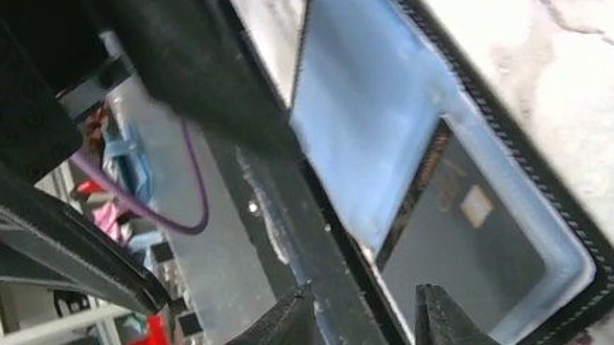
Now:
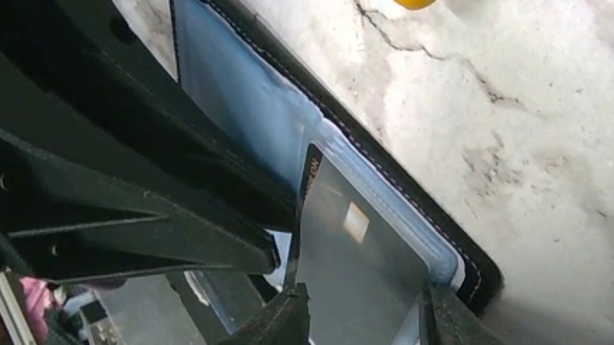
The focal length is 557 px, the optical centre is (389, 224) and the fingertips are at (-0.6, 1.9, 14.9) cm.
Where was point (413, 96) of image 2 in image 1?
[575, 82]
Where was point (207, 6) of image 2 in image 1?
out of view
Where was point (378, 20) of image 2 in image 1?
out of view
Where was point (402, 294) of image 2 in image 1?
[507, 288]
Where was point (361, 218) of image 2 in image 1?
[482, 203]
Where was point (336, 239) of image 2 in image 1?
[450, 220]
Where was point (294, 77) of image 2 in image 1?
[442, 44]
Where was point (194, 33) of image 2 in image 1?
out of view
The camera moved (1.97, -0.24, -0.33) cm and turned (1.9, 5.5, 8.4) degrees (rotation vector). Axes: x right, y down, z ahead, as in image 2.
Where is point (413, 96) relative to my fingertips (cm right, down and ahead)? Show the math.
In image 1: (575, 82)
Lens distortion: small
Without the rotation = (575, 82) rotated by (-1.9, -5.5, -8.4) degrees = (496, 84)
Parallax in x = 496 - 413 = 83 px
Pixels from centre = 496 - 389 = 107 px
Depth = (focal length · move right - pixels from centre · move ahead) / parallax = (557 · 1.97 - 107 · (-0.33)) / 83 = (1097.29 - (-35.31)) / 83 = 1132.6 / 83 = 13.6 cm
Right of the camera = (x - centre x) · depth / focal length = (413 - 389) · 13.6 / 557 = 0.6 cm
Down from the camera = (y - centre y) · depth / focal length = (96 - 224) · 13.6 / 557 = -3.1 cm
From the fingertips = (right, down, depth) - fingertips = (0.6, -3.1, 13.6) - (-0.6, 1.9, 14.9) = (1.2, -5.0, -1.3) cm
Between the fingers? no
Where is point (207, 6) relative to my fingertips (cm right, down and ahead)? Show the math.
In image 1: out of view, so can't triangulate
Depth ≈ 17.9 cm
Right of the camera = (x - centre x) · depth / focal length = (207 - 389) · 17.9 / 557 = -5.8 cm
Down from the camera = (y - centre y) · depth / focal length = (6 - 224) · 17.9 / 557 = -7.0 cm
From the fingertips = (right, down, depth) - fingertips = (-5.8, -7.0, 17.9) - (-0.6, 1.9, 14.9) = (-5.2, -8.9, 3.0) cm
Between the fingers? no
